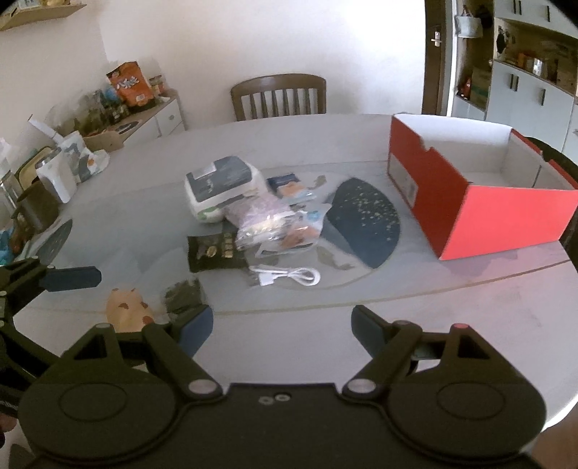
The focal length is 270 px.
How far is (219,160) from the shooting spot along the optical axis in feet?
1.184

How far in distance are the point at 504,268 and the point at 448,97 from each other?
122.35 inches

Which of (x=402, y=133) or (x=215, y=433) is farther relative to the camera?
(x=402, y=133)

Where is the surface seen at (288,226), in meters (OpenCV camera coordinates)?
(0.006, -0.024, 0.318)

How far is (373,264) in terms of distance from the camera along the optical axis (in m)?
0.294

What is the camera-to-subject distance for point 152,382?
5.3 centimetres

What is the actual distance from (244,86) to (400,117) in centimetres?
99.0

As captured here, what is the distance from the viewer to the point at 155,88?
1.020m

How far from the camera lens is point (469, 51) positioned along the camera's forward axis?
1743 millimetres

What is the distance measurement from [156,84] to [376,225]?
1.249m

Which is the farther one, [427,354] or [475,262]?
[475,262]

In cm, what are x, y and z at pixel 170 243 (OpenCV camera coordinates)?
(-15.8, -0.4, 35.6)

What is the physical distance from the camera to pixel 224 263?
0.299 meters

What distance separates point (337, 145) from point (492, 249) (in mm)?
361

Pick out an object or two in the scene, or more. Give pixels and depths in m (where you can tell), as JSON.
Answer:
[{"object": "wooden chair", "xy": [278, 96], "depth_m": 1.182}, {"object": "orange biscuit-like toy", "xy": [126, 307], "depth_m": 0.231}, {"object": "white USB cable", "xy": [290, 273]}, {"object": "dark oval mat", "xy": [365, 220], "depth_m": 0.348}, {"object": "clear snack bag", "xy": [267, 220]}, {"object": "open red shoebox", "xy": [481, 202], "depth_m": 0.219}]

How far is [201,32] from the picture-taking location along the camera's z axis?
92.0 cm

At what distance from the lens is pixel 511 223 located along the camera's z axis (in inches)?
9.43

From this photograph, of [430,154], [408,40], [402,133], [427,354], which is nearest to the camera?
[427,354]
